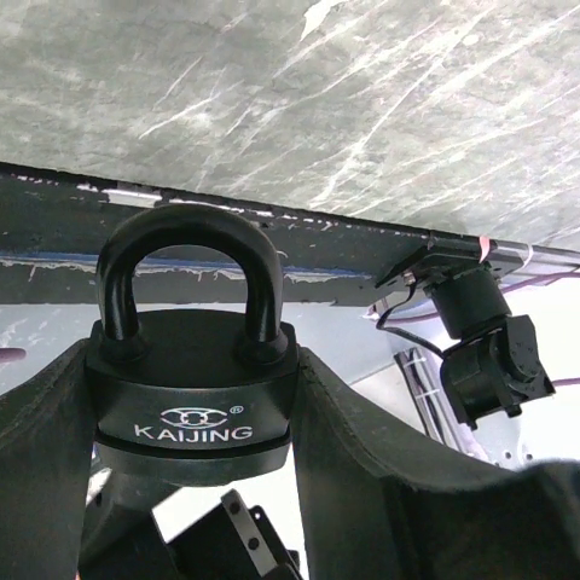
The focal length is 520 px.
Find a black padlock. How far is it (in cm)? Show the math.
Position in the image: (191, 369)
Endpoints: (88, 345), (296, 345)
Size in the image = 296 − 88 = 208 px
Physical size ≈ 5.4 cm
Depth = focal length × physical size / size in the image = 520 × 5.4 / 208 = 13.5 cm
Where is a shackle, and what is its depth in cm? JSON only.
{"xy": [167, 226], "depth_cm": 10.7}
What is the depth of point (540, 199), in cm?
44.8
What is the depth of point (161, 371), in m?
0.12
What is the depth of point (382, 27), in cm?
22.0
